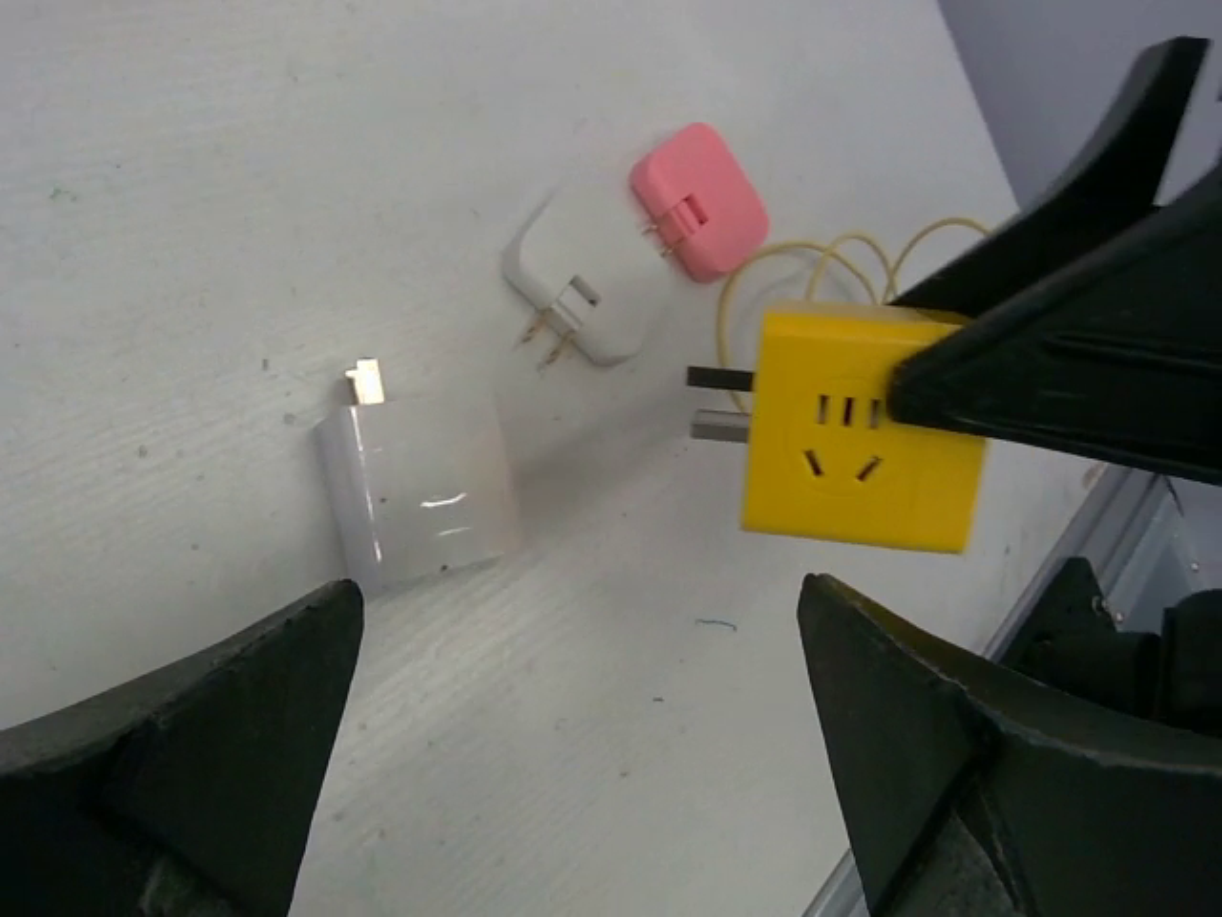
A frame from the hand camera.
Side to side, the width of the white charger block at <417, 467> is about 2.3 inches.
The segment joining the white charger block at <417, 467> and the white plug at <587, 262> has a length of 4.6 inches.
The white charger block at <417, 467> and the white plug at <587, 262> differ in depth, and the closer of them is the white charger block.
